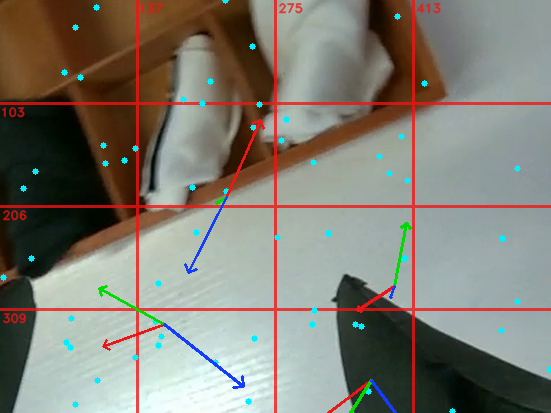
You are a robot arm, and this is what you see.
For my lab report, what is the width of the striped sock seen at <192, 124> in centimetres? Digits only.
4.1
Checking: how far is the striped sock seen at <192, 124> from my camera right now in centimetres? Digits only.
28.9
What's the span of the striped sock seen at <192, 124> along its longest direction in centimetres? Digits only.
8.6
